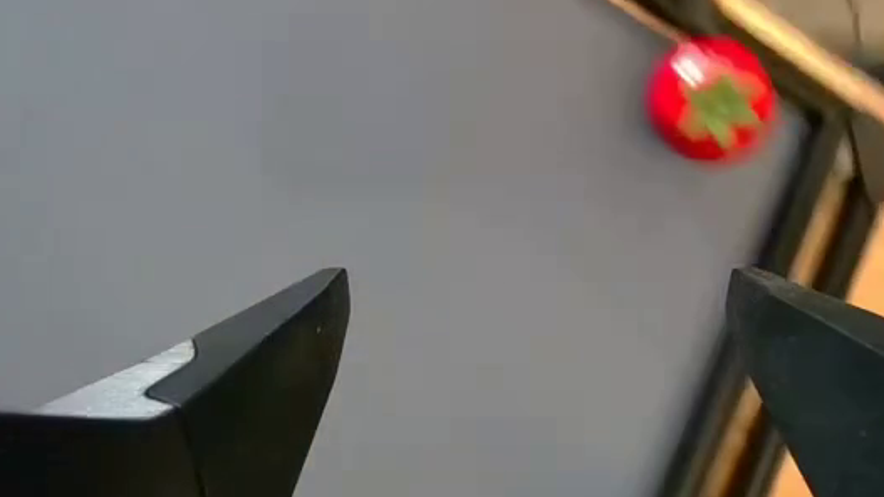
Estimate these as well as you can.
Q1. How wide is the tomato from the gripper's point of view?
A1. 7.6cm

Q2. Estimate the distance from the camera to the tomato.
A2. 30.8cm

